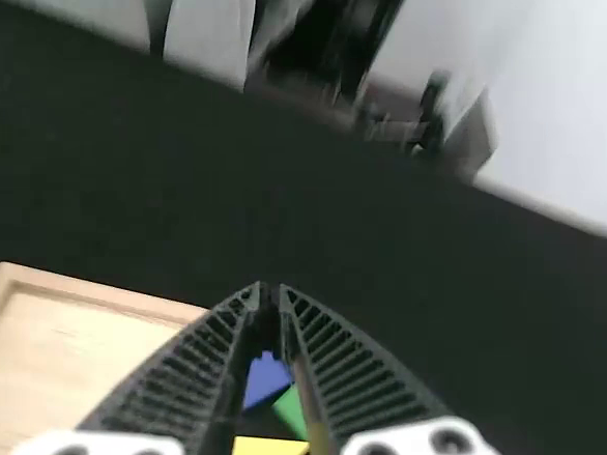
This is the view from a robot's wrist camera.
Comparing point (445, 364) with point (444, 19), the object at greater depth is point (444, 19).
